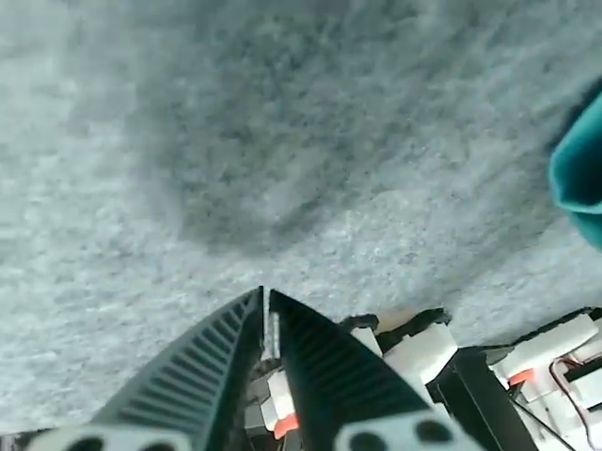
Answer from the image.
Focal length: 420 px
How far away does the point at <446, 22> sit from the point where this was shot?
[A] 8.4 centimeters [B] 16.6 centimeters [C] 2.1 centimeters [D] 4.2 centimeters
A
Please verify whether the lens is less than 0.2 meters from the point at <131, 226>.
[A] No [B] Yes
B
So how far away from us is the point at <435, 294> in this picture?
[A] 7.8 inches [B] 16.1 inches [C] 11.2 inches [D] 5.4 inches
A
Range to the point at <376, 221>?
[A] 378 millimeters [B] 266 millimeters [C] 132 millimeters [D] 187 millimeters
C
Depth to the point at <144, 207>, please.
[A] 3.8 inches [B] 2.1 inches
A
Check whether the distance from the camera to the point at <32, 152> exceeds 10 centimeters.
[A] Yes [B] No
B
